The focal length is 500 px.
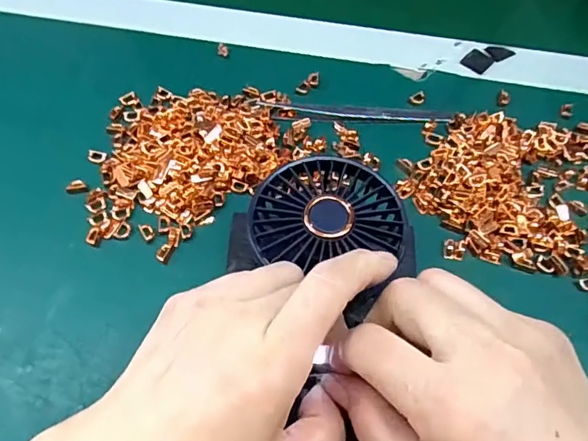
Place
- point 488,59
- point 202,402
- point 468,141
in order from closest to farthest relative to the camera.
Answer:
1. point 202,402
2. point 468,141
3. point 488,59

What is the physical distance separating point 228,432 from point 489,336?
0.319ft

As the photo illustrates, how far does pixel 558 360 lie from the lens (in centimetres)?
17.7

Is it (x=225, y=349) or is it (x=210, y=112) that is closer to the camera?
(x=225, y=349)

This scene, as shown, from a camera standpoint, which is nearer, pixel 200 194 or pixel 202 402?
pixel 202 402

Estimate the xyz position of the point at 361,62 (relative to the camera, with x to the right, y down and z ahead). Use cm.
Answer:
(5.5, -13.0, 40.7)

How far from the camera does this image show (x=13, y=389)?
0.27 metres

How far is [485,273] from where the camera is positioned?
31.9 centimetres

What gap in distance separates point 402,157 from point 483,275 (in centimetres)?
9.9

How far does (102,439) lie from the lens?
183mm

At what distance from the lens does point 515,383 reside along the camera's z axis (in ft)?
0.53

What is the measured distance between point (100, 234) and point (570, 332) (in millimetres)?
301

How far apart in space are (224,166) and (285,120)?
6.2 centimetres

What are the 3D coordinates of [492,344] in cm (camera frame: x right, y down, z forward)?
(6.9, 4.3, 17.1)

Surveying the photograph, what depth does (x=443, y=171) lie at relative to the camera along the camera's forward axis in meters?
0.35

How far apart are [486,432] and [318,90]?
29.0 cm

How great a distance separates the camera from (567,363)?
0.18 meters

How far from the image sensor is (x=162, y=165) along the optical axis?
1.099ft

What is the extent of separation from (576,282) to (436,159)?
12.0cm

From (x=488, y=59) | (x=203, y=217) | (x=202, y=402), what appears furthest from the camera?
(x=488, y=59)

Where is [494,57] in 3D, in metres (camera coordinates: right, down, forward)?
(0.167, -0.136, 0.414)

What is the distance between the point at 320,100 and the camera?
381mm
